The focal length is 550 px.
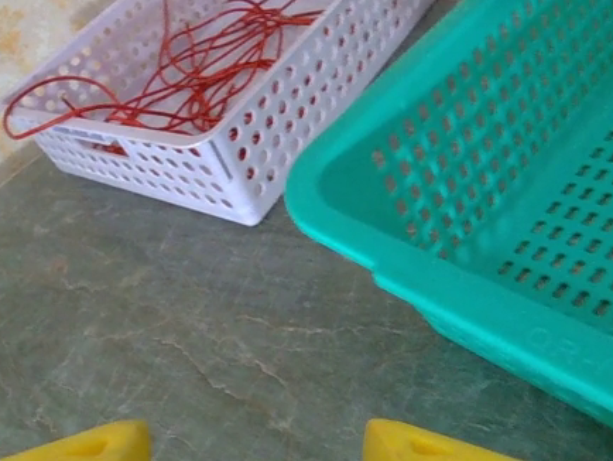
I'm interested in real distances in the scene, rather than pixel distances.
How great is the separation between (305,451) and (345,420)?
2.3cm

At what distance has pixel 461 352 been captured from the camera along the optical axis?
259mm

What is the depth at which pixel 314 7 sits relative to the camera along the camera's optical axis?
53.2 cm

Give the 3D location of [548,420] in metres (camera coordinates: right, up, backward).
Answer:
(0.097, -0.076, -0.229)

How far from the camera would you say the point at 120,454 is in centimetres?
7.3

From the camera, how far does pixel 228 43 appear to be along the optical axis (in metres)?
0.54

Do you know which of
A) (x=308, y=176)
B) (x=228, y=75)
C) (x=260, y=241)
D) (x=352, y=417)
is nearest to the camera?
(x=308, y=176)

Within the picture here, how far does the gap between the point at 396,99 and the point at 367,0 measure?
18.5cm

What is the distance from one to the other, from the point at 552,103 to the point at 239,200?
18.1 centimetres

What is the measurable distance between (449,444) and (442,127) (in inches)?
7.57

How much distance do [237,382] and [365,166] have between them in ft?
0.43

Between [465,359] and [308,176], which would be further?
[465,359]

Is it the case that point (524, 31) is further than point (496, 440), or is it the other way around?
point (524, 31)

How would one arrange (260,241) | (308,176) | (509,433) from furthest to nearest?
(260,241)
(509,433)
(308,176)

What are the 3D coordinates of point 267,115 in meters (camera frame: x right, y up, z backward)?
(-0.024, 0.069, -0.331)

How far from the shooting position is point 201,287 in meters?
0.34

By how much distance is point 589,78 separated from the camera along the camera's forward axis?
0.32 meters

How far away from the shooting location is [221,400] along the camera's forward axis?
277 millimetres

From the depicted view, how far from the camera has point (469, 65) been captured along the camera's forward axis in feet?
0.84

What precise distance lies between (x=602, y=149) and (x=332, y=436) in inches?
8.31

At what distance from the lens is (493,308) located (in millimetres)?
152

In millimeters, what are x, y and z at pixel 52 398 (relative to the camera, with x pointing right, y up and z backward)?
(-149, -98, -309)
